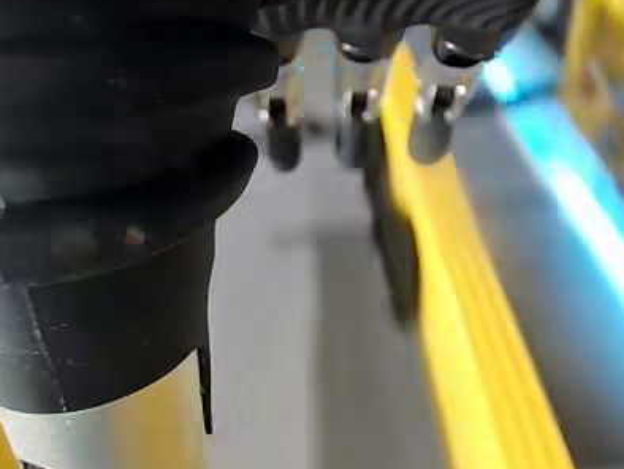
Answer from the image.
* **the spot at pixel (146, 350) depth:** 0.077 metres
* **the spot at pixel (29, 457) z distance from camera:** 0.083 metres
* **estimated depth of the spot at pixel (170, 230):** 0.063 metres
* **measured depth of the spot at pixel (195, 160):** 0.067 metres
